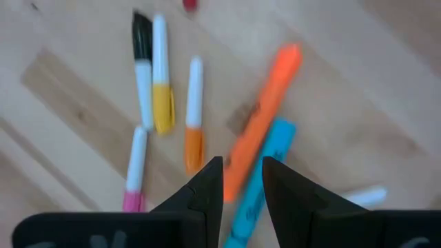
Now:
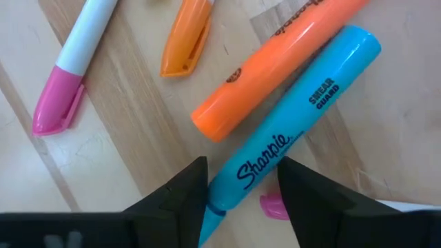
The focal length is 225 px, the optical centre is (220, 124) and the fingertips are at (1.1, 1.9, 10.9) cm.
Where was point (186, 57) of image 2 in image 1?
[197, 156]
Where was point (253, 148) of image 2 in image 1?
[249, 200]
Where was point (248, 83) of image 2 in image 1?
[236, 166]
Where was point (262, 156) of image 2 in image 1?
[256, 202]
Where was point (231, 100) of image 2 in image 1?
[231, 178]
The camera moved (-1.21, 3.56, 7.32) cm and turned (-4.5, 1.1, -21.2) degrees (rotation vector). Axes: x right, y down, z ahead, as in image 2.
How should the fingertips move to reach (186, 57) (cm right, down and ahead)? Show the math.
Match in image 1: (197, 156)
Lens distortion: small
Without the rotation = (197, 156) rotated by (4.5, -1.1, 21.2) degrees = (186, 127)
Disparity in y = 127 - 57 = 70 px
Pixels from centre = 127 - 124 = 3 px
Depth = (focal length * move down - pixels from centre * move ahead) / disparity = (225 * 3.56 - 3 * 7.32) / 70 = (801 - 21.96) / 70 = 779.04 / 70 = 11.1 cm
Right of the camera = (x - centre x) * depth / focal length = (186 - 220) * 11.1 / 225 = -1.7 cm
Down from the camera = (y - centre y) * depth / focal length = (57 - 124) * 11.1 / 225 = -3.3 cm
From the fingertips = (right, down, depth) - fingertips = (-1.7, -3.3, 11.1) - (1.1, 1.9, 10.9) = (-2.8, -5.2, 0.2) cm
Between the fingers? no
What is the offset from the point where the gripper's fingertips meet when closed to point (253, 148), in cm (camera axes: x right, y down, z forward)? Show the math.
Match in image 1: (249, 200)
Lens distortion: small
Without the rotation = (249, 200) rotated by (4.5, -1.1, 21.2) degrees = (219, 185)
Disparity in y = 185 - 148 = 37 px
Pixels from centre = 185 - 124 = 61 px
Depth = (focal length * move down - pixels from centre * move ahead) / disparity = (225 * 3.56 - 61 * 7.32) / 37 = (801 - 446.52) / 37 = 354.48 / 37 = 9.6 cm
Right of the camera = (x - centre x) * depth / focal length = (253 - 220) * 9.6 / 225 = 1.4 cm
Down from the camera = (y - centre y) * depth / focal length = (148 - 124) * 9.6 / 225 = 1.0 cm
From the fingertips = (right, down, depth) - fingertips = (1.4, 1.0, 9.6) - (1.1, 1.9, 10.9) = (0.3, -0.9, -1.3) cm
Between the fingers? maybe
